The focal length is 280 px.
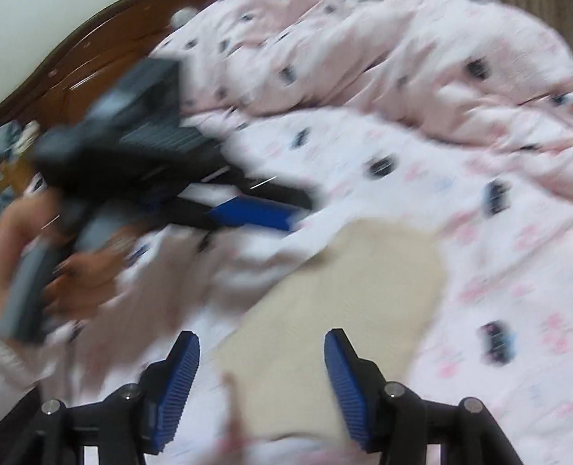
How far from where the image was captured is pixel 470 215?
20.2 centimetres

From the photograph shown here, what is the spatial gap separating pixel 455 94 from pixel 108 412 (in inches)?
14.13

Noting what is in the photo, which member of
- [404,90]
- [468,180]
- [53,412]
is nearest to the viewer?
[53,412]

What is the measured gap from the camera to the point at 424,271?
7.75 inches

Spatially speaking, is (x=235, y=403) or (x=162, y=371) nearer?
(x=162, y=371)

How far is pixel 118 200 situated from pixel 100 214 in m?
0.014

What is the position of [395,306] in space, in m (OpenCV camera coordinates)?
(0.076, 0.049, 0.181)

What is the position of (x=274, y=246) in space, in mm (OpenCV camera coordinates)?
(-11, 14, 265)

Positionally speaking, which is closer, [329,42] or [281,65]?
[329,42]

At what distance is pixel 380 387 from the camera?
76 mm

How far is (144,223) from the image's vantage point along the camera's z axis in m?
0.160

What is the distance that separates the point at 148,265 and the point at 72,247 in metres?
0.144

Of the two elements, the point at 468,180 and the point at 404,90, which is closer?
the point at 468,180

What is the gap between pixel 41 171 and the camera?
11.1 cm

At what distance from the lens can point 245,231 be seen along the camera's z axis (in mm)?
286

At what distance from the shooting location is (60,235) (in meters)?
0.122

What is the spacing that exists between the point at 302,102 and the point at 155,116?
35.7cm

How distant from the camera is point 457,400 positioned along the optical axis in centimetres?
12.8

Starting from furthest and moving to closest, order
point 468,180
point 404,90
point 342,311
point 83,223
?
point 404,90
point 468,180
point 342,311
point 83,223

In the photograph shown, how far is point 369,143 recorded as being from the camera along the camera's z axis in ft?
1.013

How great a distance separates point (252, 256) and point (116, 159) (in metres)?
0.166

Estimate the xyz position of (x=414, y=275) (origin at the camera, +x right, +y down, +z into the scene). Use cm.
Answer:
(9.6, 3.0, 19.5)

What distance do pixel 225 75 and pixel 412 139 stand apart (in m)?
0.417
